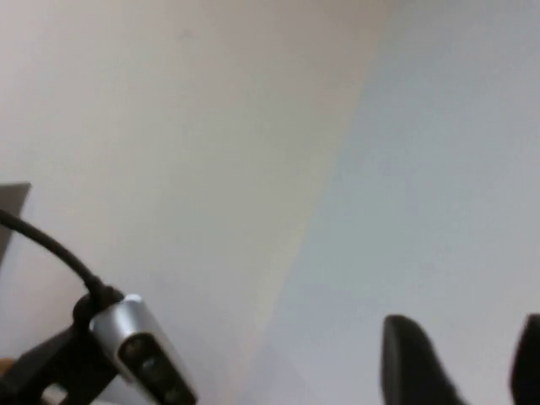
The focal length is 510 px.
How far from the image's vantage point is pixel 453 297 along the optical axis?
720mm

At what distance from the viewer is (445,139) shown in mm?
829

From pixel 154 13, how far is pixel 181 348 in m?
0.65

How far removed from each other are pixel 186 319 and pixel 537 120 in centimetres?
72.2

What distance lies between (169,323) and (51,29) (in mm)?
583

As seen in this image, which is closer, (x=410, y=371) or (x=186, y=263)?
(x=410, y=371)

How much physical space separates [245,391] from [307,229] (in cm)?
36.0

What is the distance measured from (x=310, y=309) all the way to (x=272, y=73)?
1.532 ft

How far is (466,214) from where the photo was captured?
748mm

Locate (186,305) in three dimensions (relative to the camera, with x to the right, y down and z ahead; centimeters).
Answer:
(-16.8, 18.6, 104.3)

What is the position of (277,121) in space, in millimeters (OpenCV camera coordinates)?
(18, -188, 1038)

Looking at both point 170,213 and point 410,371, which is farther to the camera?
point 170,213

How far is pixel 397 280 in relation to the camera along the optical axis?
81.5 cm

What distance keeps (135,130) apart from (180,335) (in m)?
0.42

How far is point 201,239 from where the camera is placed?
3.367 ft

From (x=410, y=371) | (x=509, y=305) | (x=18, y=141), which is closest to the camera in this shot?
(x=410, y=371)

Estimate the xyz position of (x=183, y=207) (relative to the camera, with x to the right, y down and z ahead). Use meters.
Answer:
(-0.167, -0.011, 1.006)

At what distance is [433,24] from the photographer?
954 millimetres

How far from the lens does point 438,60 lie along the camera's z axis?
0.91 m

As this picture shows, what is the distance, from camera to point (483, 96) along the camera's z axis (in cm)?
79.5

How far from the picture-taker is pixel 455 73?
0.86 metres

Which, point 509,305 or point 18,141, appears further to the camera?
point 18,141

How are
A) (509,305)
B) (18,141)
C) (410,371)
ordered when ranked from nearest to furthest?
(410,371), (509,305), (18,141)
